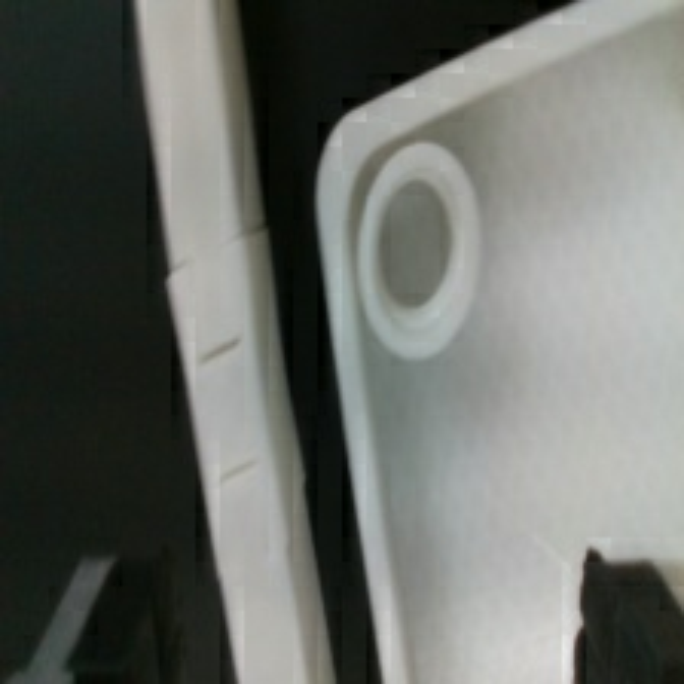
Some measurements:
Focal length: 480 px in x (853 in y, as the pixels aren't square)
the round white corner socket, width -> 1.3 inches.
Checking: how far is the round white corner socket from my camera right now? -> 5.4 inches.
